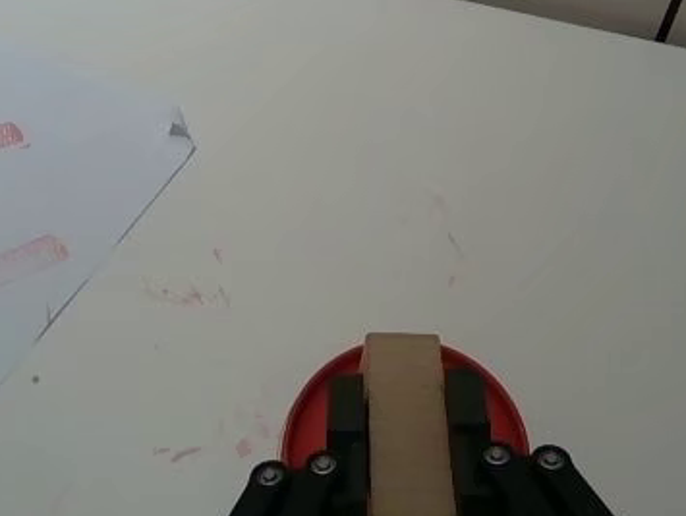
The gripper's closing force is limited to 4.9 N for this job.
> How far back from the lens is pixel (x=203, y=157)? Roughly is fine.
0.27m
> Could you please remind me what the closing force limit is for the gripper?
It is 4.9 N.
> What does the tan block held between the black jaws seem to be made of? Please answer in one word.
Wood
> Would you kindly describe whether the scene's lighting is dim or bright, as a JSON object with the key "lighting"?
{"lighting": "dim"}
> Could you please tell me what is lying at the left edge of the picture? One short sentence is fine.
It is a white sheet of paper with reddish marks on it.
